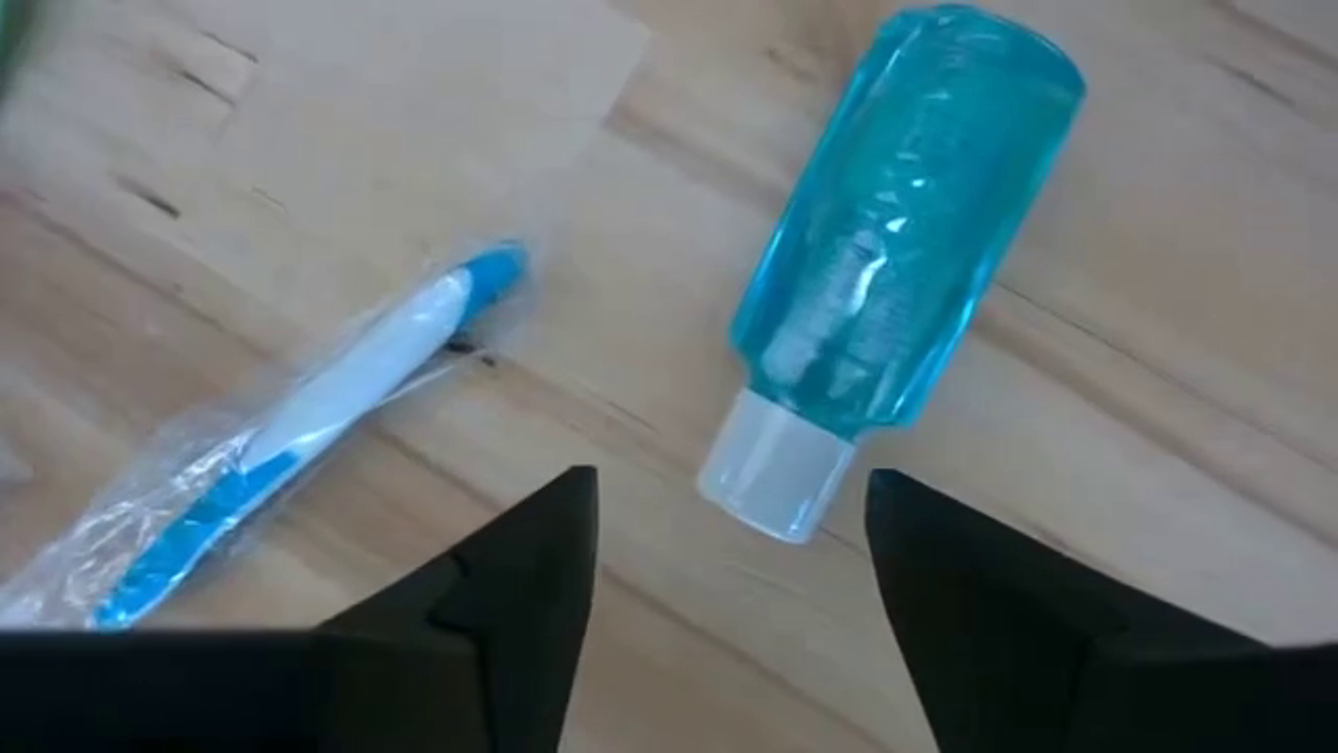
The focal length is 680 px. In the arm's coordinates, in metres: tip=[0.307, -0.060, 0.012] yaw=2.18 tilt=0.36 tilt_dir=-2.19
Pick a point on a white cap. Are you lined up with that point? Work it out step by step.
White cap: pixel (778, 465)
Going straight down, the gripper lands at: (735, 488)
Gap right in the picture: about 0.007 m
Gap up in the picture: about 0.005 m
Picture right, in the arm's axes = (cos(yaw), sin(yaw)) = (cos(2.18), sin(2.18)) = (-0.572, 0.820)
Picture up, in the arm's axes = (-sin(yaw), cos(yaw)) = (-0.820, -0.572)
Move = gap right * picture right + gap up * picture up = 0.007 * (-0.572, 0.820) + 0.005 * (-0.820, -0.572) = (-0.008, 0.003) m
Target = tip + move = (0.307, -0.060) + (-0.008, 0.003) = (0.299, -0.057) m
Distance to move = sqrt((-0.008)^2 + 0.003^2) = 0.009 m
Lined up (within 0.02 m)? 0.009 < 0.02, so yes
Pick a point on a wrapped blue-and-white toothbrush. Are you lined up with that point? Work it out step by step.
Wrapped blue-and-white toothbrush: pixel (316, 427)
Going straight down, the gripper lands at: (735, 488)
Gap right in the picture: about -0.083 m
Gap up in the picture: about 0.008 m
Picture right, in the arm's axes = (cos(yaw), sin(yaw)) = (cos(2.18), sin(2.18)) = (-0.572, 0.820)
Picture up, in the arm's axes = (-sin(yaw), cos(yaw)) = (-0.820, -0.572)
Move = gap right * picture right + gap up * picture up = -0.083 * (-0.572, 0.820) + 0.008 * (-0.820, -0.572) = (0.041, -0.073) m
Target = tip + move = (0.307, -0.060) + (0.041, -0.073) = (0.348, -0.133) m
Distance to move = sqrt(0.041^2 + (-0.073)^2) = 0.084 m
Lined up (within 0.02 m)? 0.084 >= 0.02, so no
